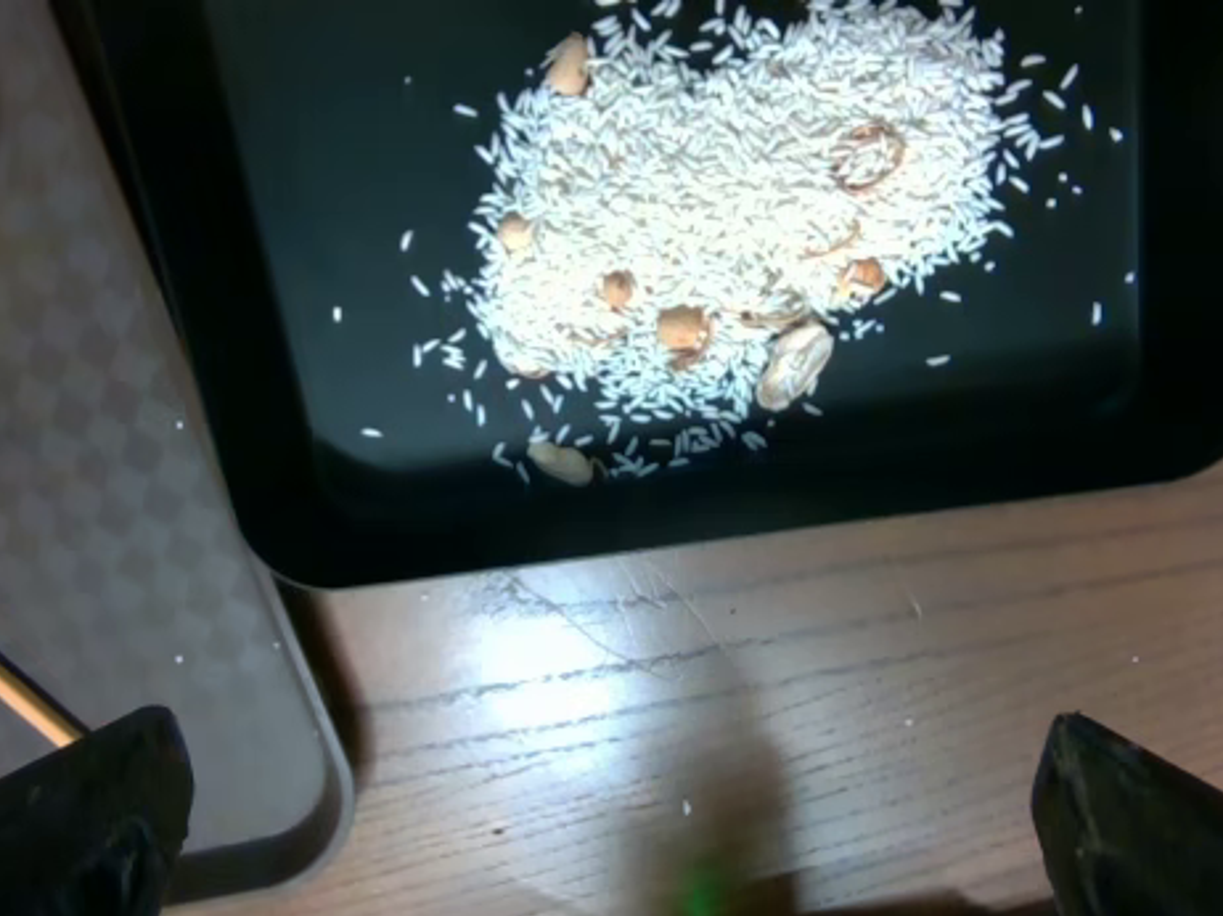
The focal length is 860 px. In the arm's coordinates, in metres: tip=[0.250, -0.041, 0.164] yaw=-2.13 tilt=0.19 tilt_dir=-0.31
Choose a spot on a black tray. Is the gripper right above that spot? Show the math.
Black tray: pixel (295, 154)
Spot straight below the gripper: (630, 450)
Gap right in the picture ≈ -0.098 m
Gap up in the picture ≈ 0.085 m
Picture right, in the arm's axes = (cos(yaw), sin(yaw)) = (cos(-2.13), sin(-2.13)) = (-0.531, -0.848)
Picture up, in the arm's axes = (-sin(yaw), cos(yaw)) = (0.848, -0.531)
Move = gap right · picture right + gap up · picture up = -0.098 · (-0.531, -0.848) + 0.085 · (0.848, -0.531) = (0.124, 0.038) m
Goal = tip + move = (0.250, -0.041) + (0.124, 0.038) = (0.374, -0.003) m
Length of the move = √(0.124² + 0.038²) = 0.130 m
Lined up (within 0.02 m)? 0.130 ≥ 0.02, so no
